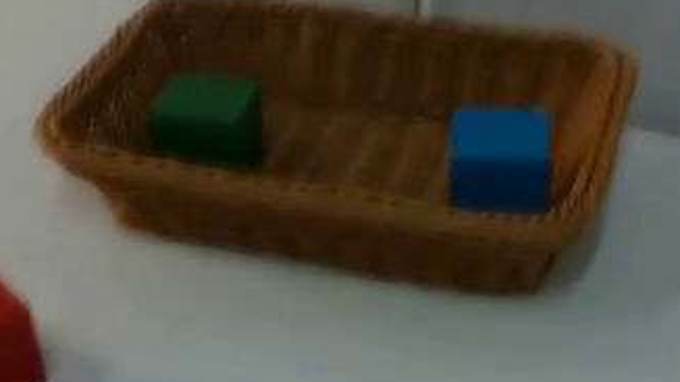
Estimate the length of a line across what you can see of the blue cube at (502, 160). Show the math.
True span ~ 4.8 cm
Opposite edges: (452, 160), (550, 160)
Apparent span = 550 - 452 = 98 px
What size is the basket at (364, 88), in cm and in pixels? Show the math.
True span ~ 29.2 cm
Opposite edges: (55, 96), (609, 175)
Apparent span = sqrt((609 - 55)**2 + (175 - 96)**2) = 560 px
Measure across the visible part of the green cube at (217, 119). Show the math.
True span ~ 5.9 cm
Opposite edges: (152, 111), (261, 125)
Apparent span = sqrt((261 - 152)**2 + (125 - 111)**2) = 110 px
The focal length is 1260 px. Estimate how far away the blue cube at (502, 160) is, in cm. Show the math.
Distance = focal length * true span / apparent span = 1260 * 4.8 / 98 = 61.7 cm
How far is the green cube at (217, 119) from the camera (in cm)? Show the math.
Distance = focal length * true span / apparent span = 1260 * 5.9 / 110 = 67.6 cm
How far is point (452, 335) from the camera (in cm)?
62.5
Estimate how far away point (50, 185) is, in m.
0.724
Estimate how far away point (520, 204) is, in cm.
64.4
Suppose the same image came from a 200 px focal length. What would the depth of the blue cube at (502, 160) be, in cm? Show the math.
Distance = focal length * true span / apparent span = 200 * 4.8 / 98 = 9.8 cm
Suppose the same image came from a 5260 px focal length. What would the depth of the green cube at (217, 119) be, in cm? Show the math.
Distance = focal length * true span / apparent span = 5260 * 5.9 / 110 = 282.1 cm
